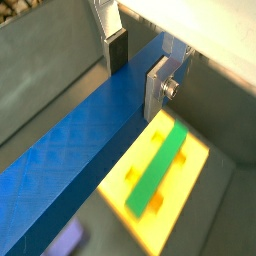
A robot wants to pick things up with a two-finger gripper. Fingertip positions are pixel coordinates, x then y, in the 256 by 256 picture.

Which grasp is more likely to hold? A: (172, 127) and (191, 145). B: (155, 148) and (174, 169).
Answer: B

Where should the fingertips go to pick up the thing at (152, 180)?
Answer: [[147, 159], [169, 179]]

